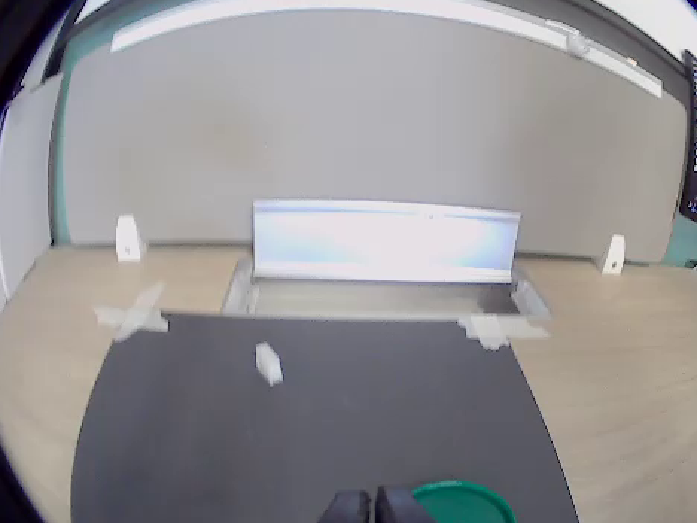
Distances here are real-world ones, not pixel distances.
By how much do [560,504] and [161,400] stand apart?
1.045 feet

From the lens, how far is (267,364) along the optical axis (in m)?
0.320

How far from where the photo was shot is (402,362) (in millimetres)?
351

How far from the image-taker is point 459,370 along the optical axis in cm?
34.5

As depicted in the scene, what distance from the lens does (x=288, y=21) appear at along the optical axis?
1.173 ft

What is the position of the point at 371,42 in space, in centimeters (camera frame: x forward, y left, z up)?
(37.6, -1.8, 22.9)

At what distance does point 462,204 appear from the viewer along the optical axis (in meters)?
0.480

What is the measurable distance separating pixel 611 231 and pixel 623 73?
25.2 cm

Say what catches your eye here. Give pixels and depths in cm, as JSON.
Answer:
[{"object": "green lid", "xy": [466, 520], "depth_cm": 21.0}, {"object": "white terminal", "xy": [268, 364], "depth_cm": 32.0}]

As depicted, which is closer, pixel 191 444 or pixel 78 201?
pixel 191 444

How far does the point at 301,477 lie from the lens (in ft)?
0.800

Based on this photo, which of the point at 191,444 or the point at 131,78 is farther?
the point at 131,78

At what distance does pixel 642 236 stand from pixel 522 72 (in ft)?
1.106

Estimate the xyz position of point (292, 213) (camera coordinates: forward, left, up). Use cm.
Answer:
(46.9, 6.3, 5.3)

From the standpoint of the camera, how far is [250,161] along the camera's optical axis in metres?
0.444

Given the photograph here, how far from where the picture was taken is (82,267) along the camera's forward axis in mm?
457

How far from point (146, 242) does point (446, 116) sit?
40.2 cm
